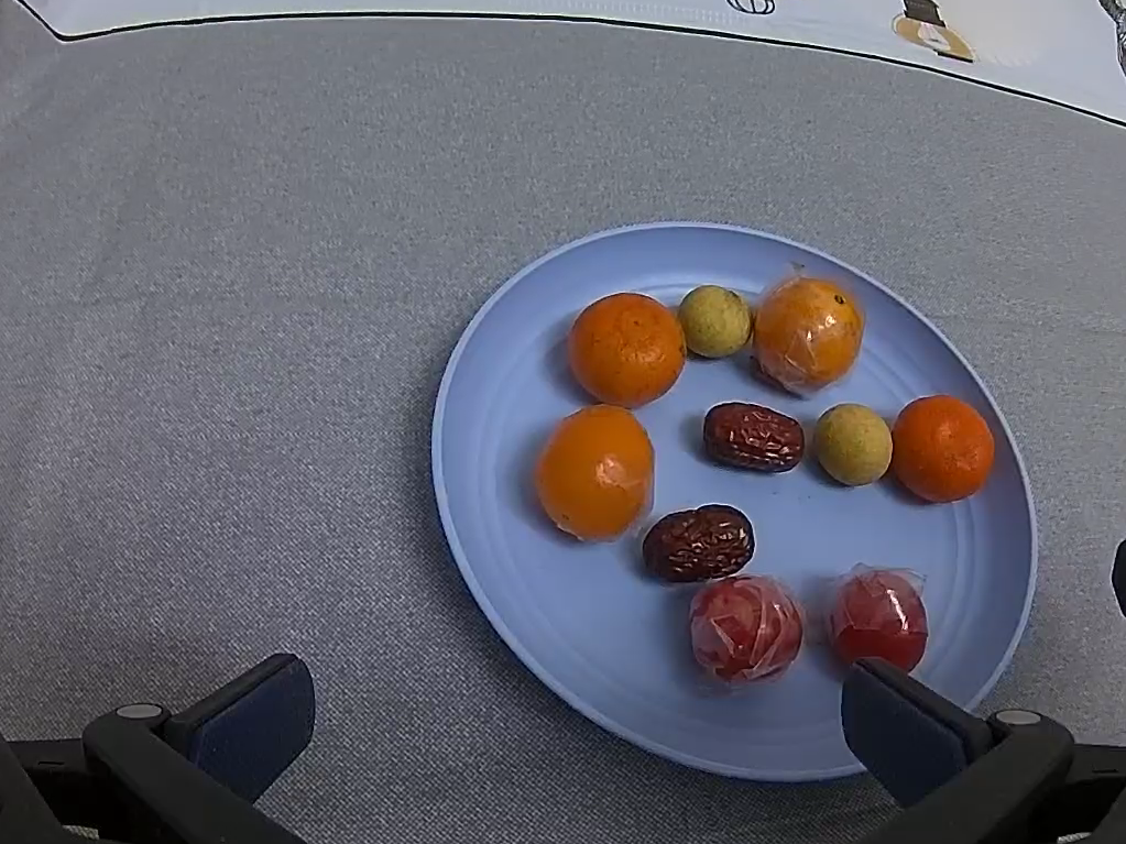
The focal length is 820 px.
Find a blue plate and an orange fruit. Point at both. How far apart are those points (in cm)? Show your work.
Blue plate: pixel (598, 632), depth ≈ 22.8 cm
Orange fruit: pixel (598, 462), depth ≈ 22.7 cm
Offset across the image ≈ 4.8 cm
Depth offset = 22.8 − 22.7 = 0.1 cm
Total distance = √(offset across the image² + depth offset²) = √(4.8² + 0.1²) = 4.8 cm
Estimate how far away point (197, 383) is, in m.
0.254
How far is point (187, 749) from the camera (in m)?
0.093
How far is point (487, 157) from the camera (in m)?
0.336
